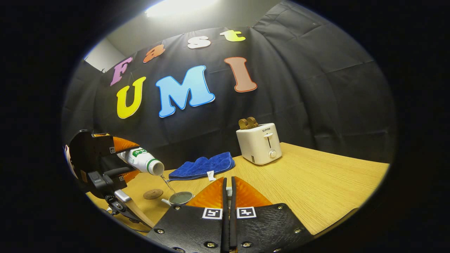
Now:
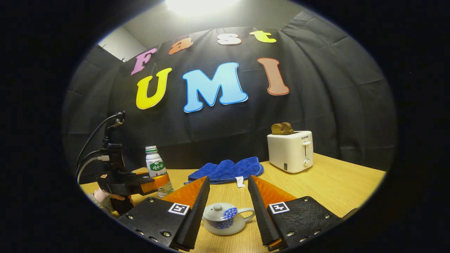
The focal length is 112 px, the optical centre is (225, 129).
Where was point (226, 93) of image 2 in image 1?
[195, 96]
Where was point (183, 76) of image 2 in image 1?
[156, 84]
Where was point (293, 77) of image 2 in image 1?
[261, 72]
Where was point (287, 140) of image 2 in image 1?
[250, 133]
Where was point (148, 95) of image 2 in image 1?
[127, 105]
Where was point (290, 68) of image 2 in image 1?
[258, 64]
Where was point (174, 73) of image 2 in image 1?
[149, 82]
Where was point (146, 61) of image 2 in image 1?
[123, 71]
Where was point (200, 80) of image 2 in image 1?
[171, 86]
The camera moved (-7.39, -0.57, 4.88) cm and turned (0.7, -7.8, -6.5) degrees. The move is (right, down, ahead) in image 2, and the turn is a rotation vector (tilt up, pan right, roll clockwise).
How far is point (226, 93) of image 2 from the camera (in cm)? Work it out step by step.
Match in image 1: (195, 96)
Lens distortion: too large to triangulate
Depth by eye ≈ 61.5 cm
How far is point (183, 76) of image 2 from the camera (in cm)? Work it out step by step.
Match in image 1: (156, 84)
Lens distortion: too large to triangulate
Depth by eye ≈ 63.9 cm
